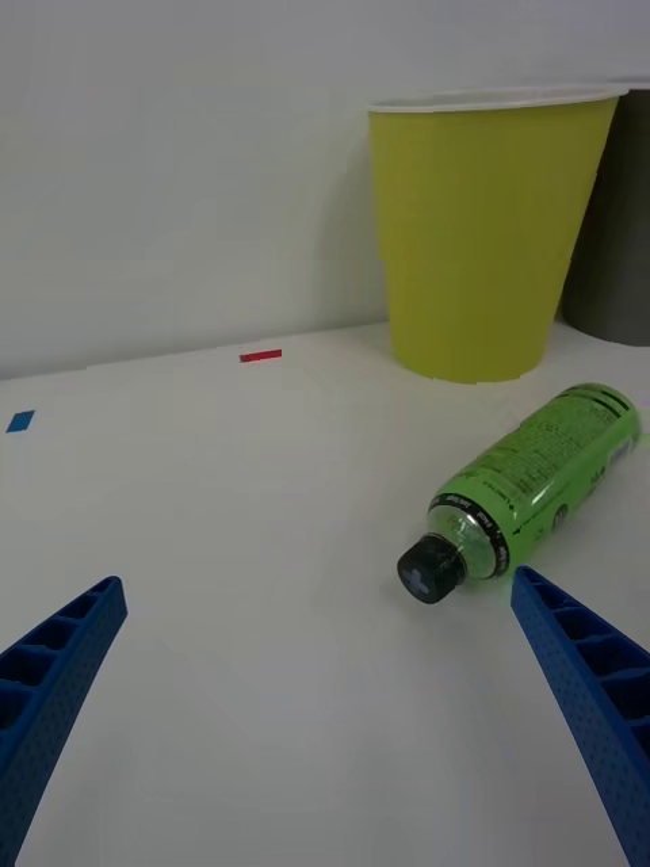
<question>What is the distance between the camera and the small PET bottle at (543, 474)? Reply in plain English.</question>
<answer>The small PET bottle at (543, 474) lies at roughly 30.1 cm from the camera.</answer>
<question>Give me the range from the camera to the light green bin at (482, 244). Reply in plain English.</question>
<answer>The light green bin at (482, 244) lies at roughly 42.1 cm from the camera.</answer>
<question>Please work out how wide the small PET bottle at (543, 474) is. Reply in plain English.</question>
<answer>A gripper closing on the small PET bottle at (543, 474) needs an opening of about 5.7 cm.</answer>
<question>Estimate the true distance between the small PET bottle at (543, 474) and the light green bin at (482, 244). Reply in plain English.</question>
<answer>As the crow flies, the small PET bottle at (543, 474) to the light green bin at (482, 244) is 21.2 cm.</answer>
